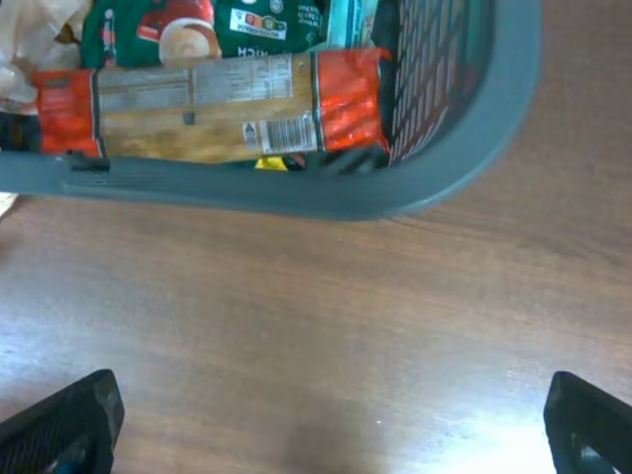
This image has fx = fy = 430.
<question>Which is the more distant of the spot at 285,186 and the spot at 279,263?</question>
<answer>spot at 279,263</answer>
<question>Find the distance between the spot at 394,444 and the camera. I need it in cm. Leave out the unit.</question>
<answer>41.2</answer>
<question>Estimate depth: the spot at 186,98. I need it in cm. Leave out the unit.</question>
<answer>34.8</answer>
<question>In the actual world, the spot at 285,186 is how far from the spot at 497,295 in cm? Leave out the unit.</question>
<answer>32.6</answer>
